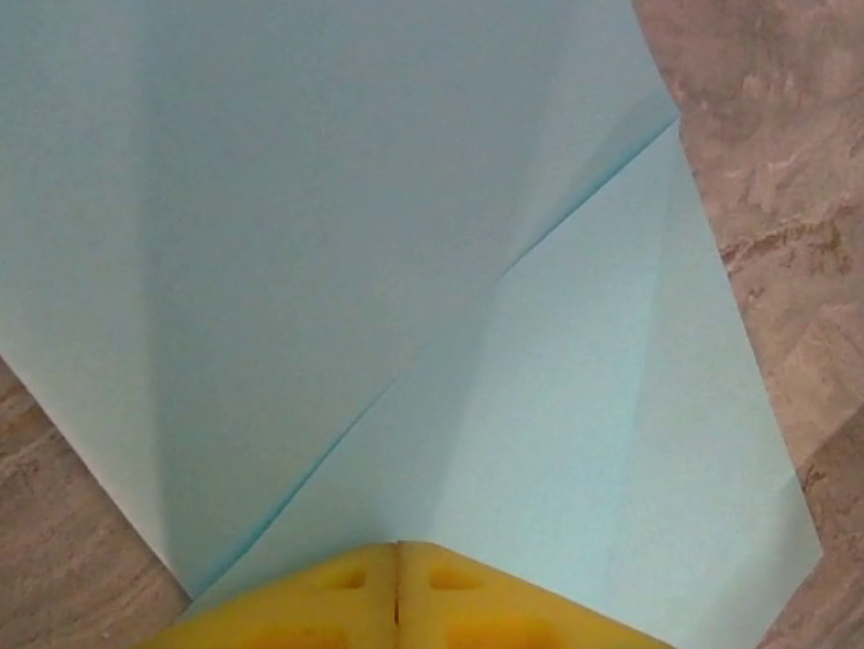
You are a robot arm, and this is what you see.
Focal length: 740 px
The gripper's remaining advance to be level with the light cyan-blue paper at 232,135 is 0.4 inches.
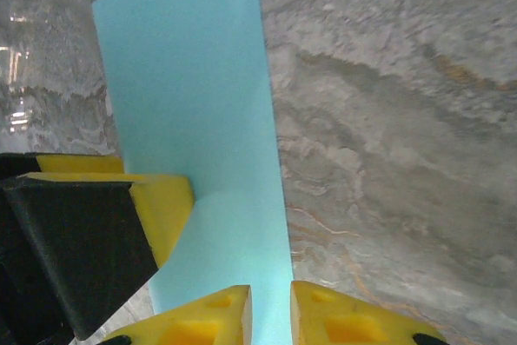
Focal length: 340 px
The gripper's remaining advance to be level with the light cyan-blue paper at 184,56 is 3.6 inches.
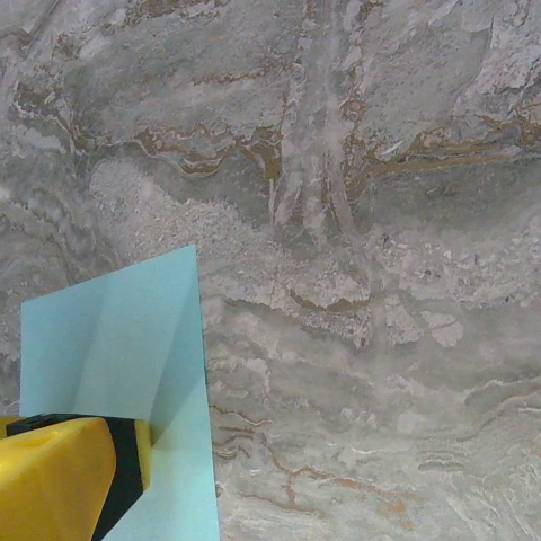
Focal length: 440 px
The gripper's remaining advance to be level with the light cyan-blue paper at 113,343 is 6.2 inches.
